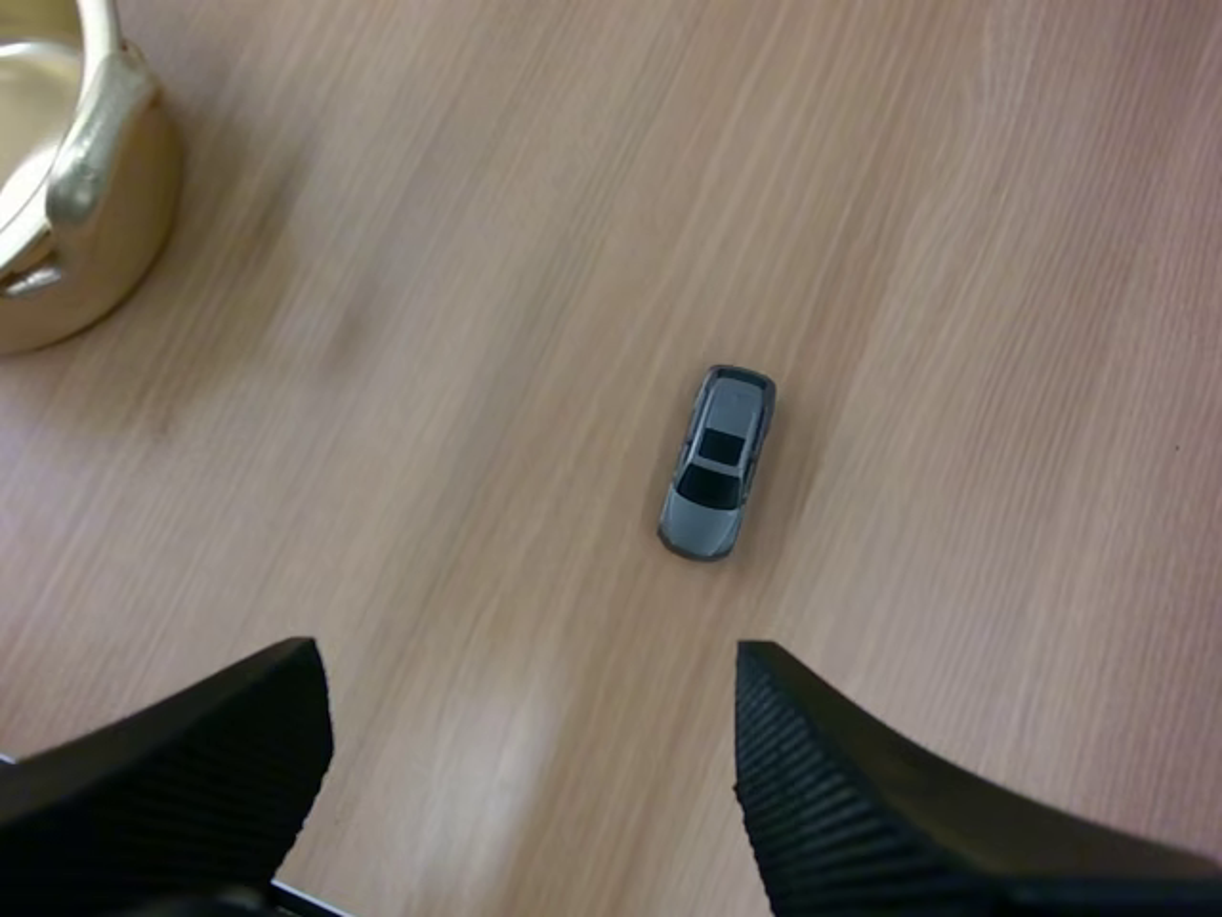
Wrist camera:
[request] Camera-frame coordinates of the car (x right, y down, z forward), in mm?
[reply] 39, -17, 247
